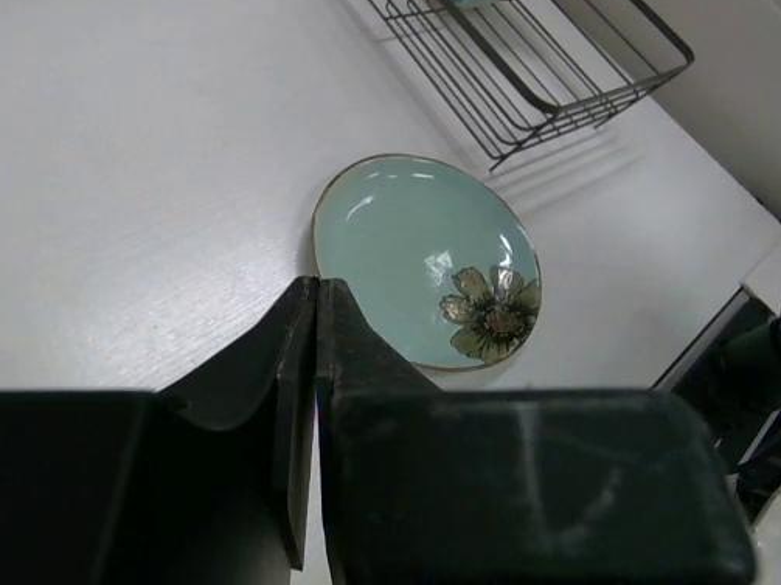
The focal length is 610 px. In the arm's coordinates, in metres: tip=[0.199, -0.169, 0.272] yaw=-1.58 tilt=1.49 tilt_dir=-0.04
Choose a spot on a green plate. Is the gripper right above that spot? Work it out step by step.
Green plate: at (426, 259)
Where the gripper would land: (199, 490)
Gap right in the image ≈ 0.163 m
Gap up in the image ≈ 0.186 m
Image right, in the arm's axes = (cos(yaw), sin(yaw)) = (cos(-1.58), sin(-1.58)) = (-0.009, -1.000)
Image up, in the arm's axes = (-sin(yaw), cos(yaw)) = (1.000, -0.009)
Move = gap right * image right + gap up * image up = 0.163 * (-0.009, -1.000) + 0.186 * (1.000, -0.009) = (0.185, -0.165) m
New position = tip + move = (0.199, -0.169) + (0.185, -0.165) = (0.384, -0.334) m
Distance to move = sqrt(0.185^2 + (-0.165)^2) = 0.248 m
Lined up (within 0.02 m)? 0.248 >= 0.02, so no
